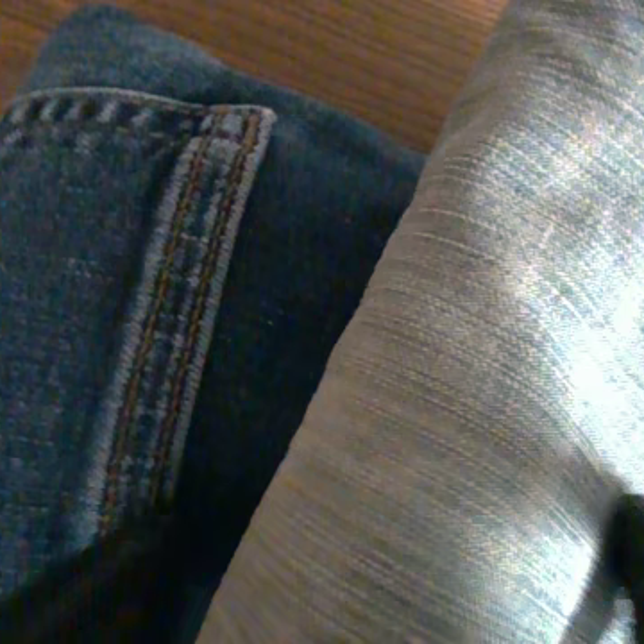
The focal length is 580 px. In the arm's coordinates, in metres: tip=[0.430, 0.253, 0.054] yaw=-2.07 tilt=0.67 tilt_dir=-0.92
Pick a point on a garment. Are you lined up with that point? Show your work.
Garment: pixel (170, 224)
Going straight down, the gripper lands at: (396, 528)
Gap right in the image ≈ -0.039 m
Gap up in the image ≈ 0.052 m
Image right, in the arm's axes = (cos(yaw), sin(yaw)) = (cos(-2.07), sin(-2.07)) = (-0.479, -0.878)
Image up, in the arm's axes = (-sin(yaw), cos(yaw)) = (0.878, -0.479)
Move = gap right × image right + gap up × image up = -0.039 × (-0.479, -0.878) + 0.052 × (0.878, -0.479) = (0.064, 0.009) m
Goal = tip + move = (0.430, 0.253) + (0.064, 0.009) = (0.494, 0.262) m
Length of the move = √(0.064² + 0.009²) = 0.065 m
Lined up (within 0.02 m)? 0.065 ≥ 0.02, so no
